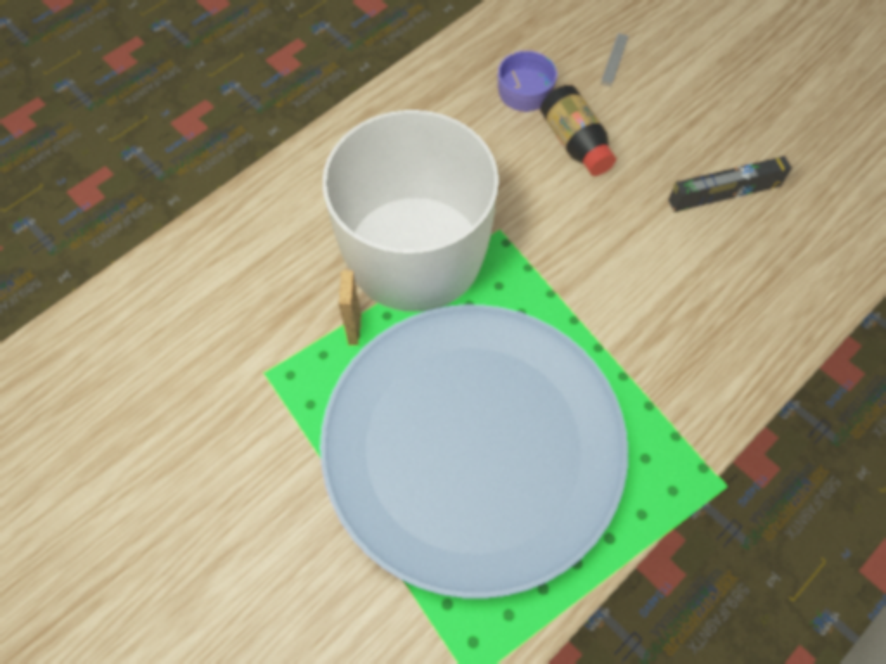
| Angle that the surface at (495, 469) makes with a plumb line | 90° |
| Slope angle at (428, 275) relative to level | 88° |
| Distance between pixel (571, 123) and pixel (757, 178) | 7.3 in |
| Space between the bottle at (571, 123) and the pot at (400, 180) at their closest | 4.6 in |
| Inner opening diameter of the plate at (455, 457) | 9.8 in |
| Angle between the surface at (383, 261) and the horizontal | 89° |
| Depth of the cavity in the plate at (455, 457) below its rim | 0.6 in |
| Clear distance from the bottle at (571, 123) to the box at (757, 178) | 2.4 in |
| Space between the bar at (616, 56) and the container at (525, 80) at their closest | 2.0 in |
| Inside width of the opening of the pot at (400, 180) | 5.6 in |
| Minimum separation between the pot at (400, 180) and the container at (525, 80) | 5.3 in |
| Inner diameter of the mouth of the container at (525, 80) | 2.3 in |
